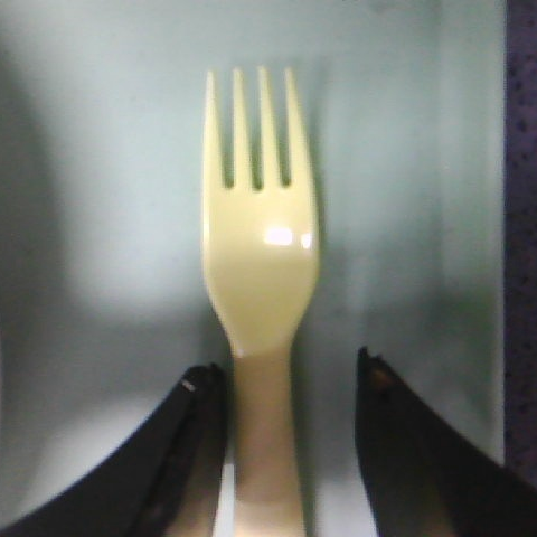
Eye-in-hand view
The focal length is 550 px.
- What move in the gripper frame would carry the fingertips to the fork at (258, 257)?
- Left by 0.7 centimetres / up by 2.9 centimetres / forward by 1.2 centimetres.
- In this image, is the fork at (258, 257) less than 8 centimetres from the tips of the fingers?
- Yep.
